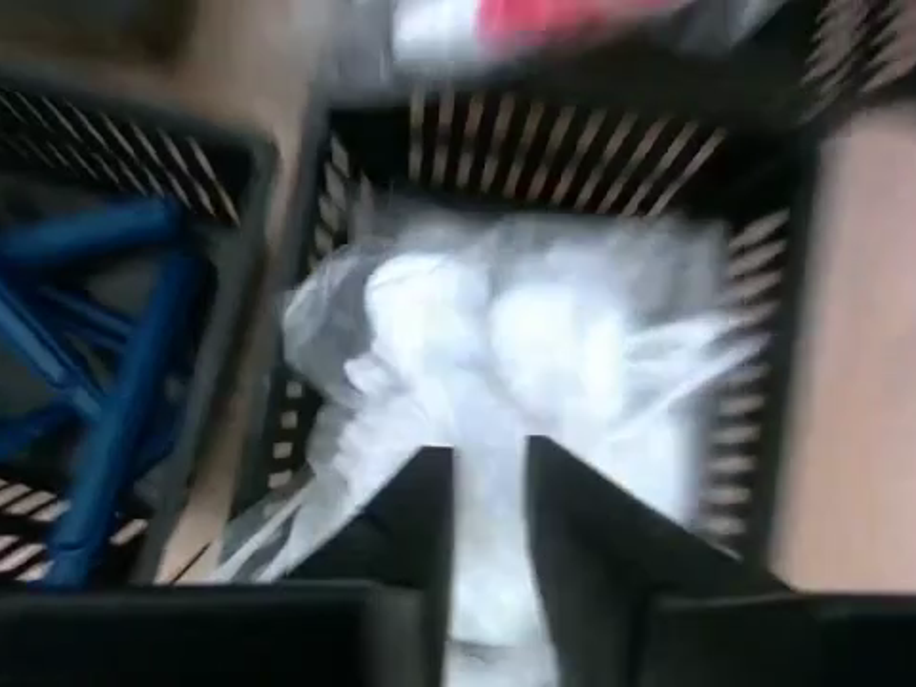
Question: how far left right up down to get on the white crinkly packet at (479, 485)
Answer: 0.1 centimeters left, then 0.6 centimeters down

